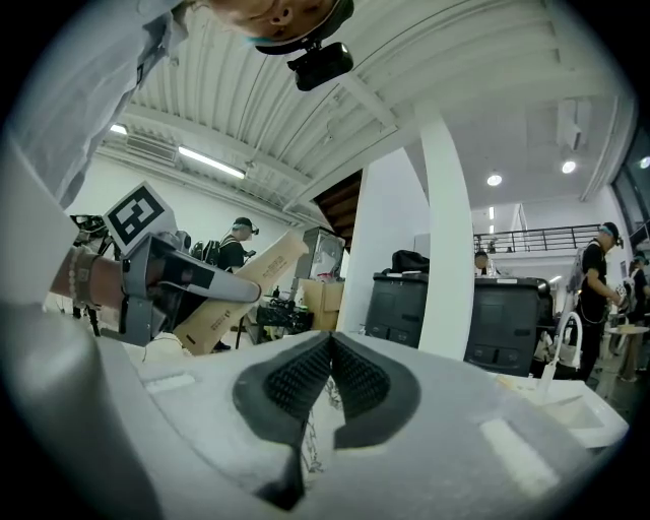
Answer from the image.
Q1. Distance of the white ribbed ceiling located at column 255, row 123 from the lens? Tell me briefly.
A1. I'd estimate 1.58m.

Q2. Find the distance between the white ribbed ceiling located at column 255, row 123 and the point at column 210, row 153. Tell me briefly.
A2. Straight line: 1.33m.

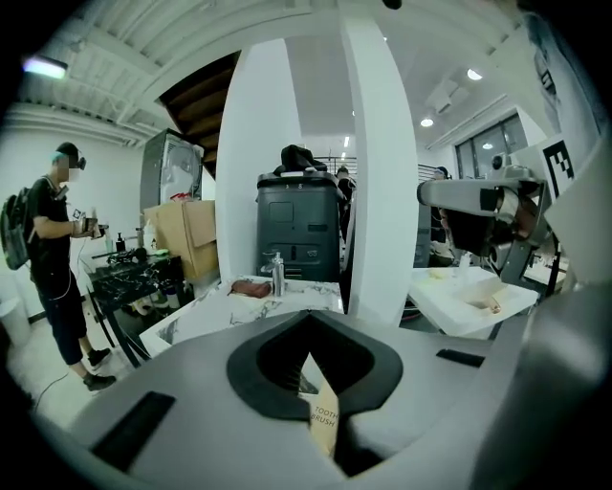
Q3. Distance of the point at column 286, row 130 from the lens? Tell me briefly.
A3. I'd estimate 1.94m.

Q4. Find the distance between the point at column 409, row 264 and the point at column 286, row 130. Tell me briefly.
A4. Straight line: 2.46m.

